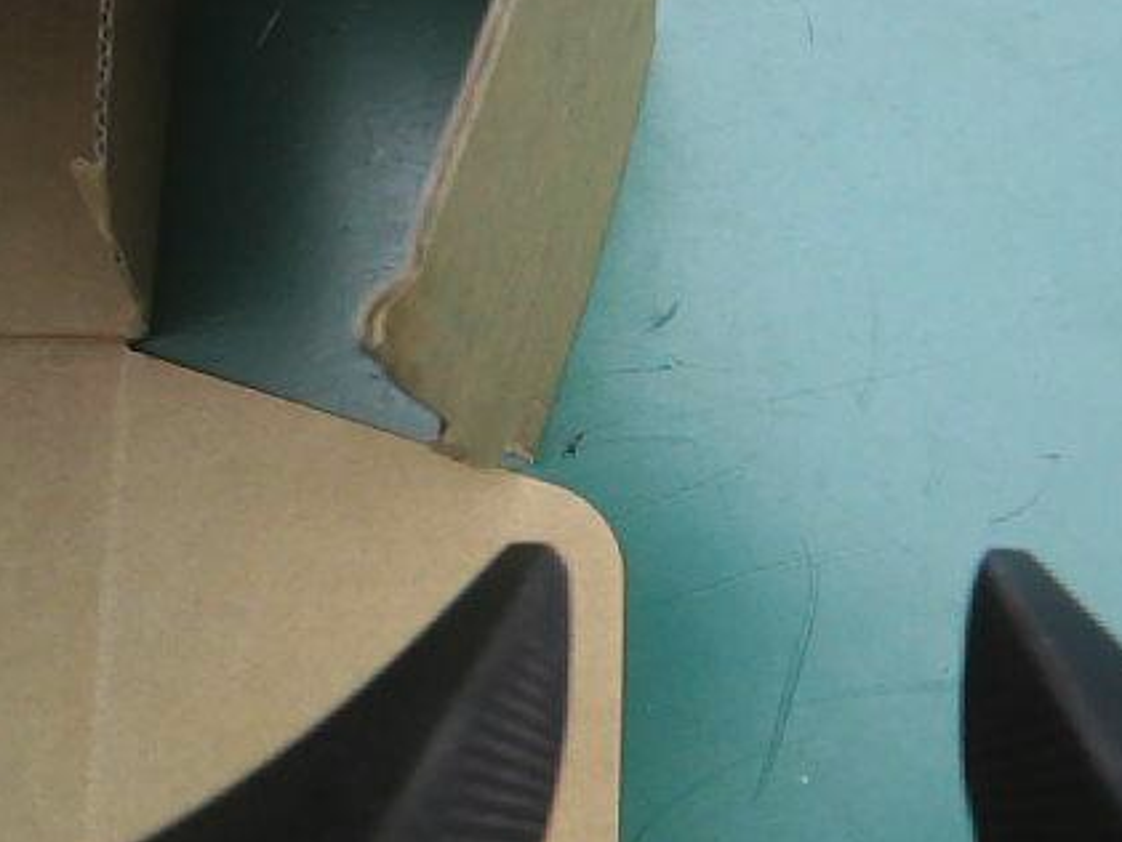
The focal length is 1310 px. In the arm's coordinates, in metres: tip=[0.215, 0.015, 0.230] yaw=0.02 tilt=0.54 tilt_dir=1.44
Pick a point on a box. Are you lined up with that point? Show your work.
Box: at (126, 518)
Spot straight below the gripper: (688, 578)
Error right in the image ≈ -0.108 m
Error up in the image ≈ 0.010 m
Image right, in the arm's axes = (cos(yaw), sin(yaw)) = (cos(0.02), sin(0.02)) = (1.000, 0.020)
Image up, in the arm's axes = (-sin(yaw), cos(yaw)) = (-0.020, 1.000)
Move = error right * image right + error up * image up = -0.108 * (1.000, 0.020) + 0.010 * (-0.020, 1.000) = (-0.108, 0.008) m
Target = tip + move = (0.215, 0.015) + (-0.108, 0.008) = (0.107, 0.023) m
Length of the move = sqrt((-0.108)^2 + 0.008^2) = 0.108 m
Lined up (within 0.02 m)? 0.108 >= 0.02, so no
